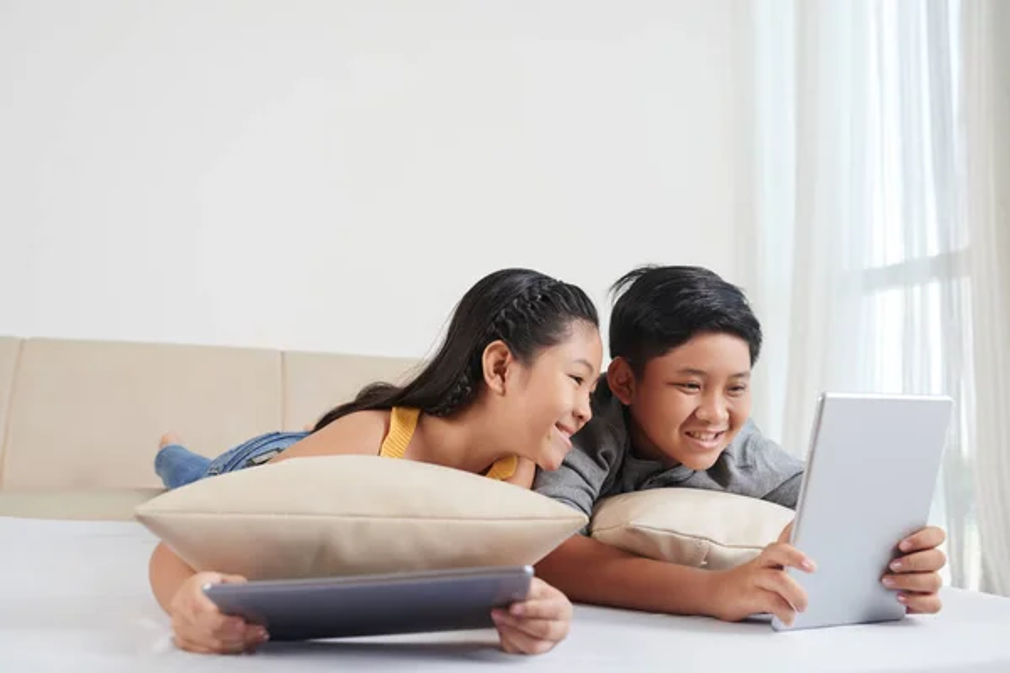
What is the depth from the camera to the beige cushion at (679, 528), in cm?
122.4
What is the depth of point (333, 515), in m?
0.88
